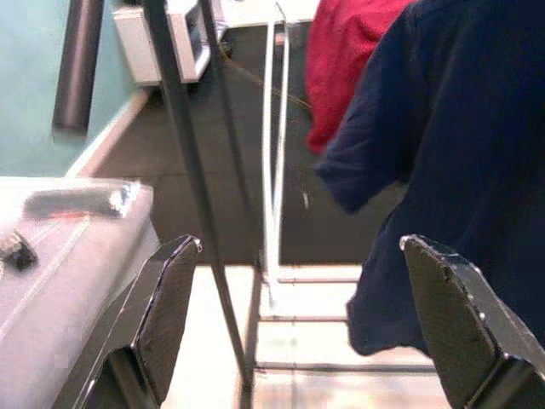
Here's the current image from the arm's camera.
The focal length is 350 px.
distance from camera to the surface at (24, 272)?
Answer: around 65.3 cm
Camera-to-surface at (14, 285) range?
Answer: around 63.1 cm
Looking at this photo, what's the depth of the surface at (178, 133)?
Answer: around 31.6 cm
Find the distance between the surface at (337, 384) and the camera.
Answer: around 80.9 cm
